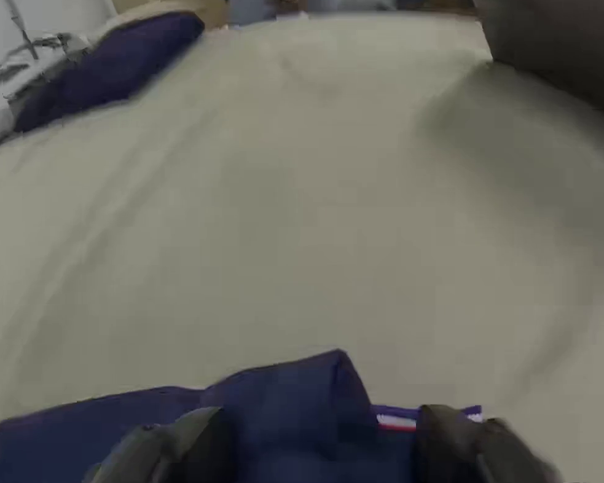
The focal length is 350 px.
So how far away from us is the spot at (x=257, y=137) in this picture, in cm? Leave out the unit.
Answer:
21.2
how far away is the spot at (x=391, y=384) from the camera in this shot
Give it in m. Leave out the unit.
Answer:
0.106
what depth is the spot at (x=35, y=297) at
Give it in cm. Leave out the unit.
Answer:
16.6
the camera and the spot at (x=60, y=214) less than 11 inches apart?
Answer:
Yes
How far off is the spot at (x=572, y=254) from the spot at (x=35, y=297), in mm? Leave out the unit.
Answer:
277
